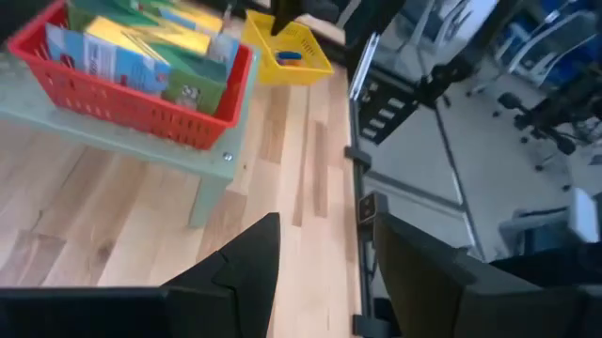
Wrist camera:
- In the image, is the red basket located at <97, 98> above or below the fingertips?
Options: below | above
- above
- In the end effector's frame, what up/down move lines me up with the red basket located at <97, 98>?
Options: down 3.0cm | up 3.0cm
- up 3.0cm
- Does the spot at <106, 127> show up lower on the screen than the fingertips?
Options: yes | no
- no
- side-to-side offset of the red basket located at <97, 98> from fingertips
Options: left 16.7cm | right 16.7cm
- left 16.7cm
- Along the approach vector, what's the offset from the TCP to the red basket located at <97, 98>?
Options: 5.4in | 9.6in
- 5.4in
